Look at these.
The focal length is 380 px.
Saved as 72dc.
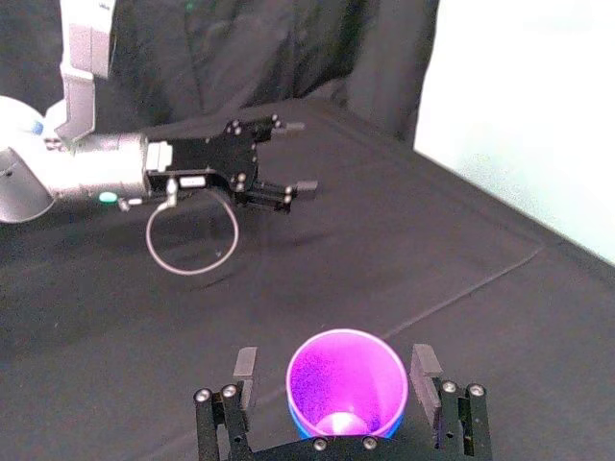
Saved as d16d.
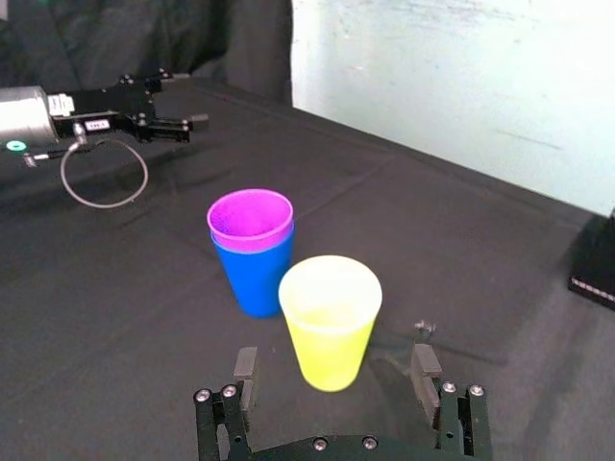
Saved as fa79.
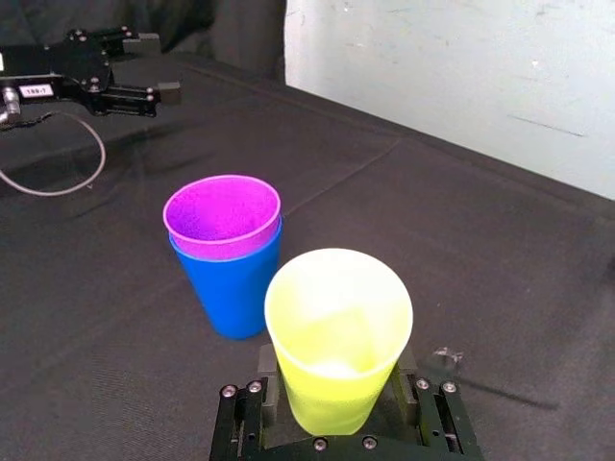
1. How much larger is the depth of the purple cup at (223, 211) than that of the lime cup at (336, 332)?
It's 5.4 centimeters farther away.
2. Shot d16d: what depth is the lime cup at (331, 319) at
27.6 centimeters or so.
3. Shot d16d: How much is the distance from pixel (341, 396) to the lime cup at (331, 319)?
Approximately 5.5 centimeters.
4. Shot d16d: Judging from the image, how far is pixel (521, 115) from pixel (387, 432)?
Somewhere around 65.0 centimeters.
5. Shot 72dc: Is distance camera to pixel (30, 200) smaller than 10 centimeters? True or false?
false
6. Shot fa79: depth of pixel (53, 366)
Pixel (53, 366) sits about 23.8 centimeters away.
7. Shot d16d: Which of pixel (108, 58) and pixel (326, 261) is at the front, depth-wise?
Pixel (326, 261), I think.
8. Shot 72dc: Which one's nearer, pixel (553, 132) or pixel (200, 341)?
That would be pixel (200, 341).
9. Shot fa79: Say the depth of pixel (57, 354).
It's about 24.5 centimeters away.
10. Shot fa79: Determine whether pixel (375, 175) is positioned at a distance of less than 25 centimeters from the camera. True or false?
false
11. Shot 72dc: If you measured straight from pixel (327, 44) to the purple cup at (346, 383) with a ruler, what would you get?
Roughly 72.0 centimeters.
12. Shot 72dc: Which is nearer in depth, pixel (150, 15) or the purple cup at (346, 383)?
I'd say the purple cup at (346, 383).
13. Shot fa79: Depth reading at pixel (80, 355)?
24.4 centimeters from the camera.
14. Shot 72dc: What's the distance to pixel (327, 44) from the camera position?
Close to 77.3 centimeters.
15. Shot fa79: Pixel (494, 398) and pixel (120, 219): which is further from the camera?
Pixel (120, 219) is the farther one.
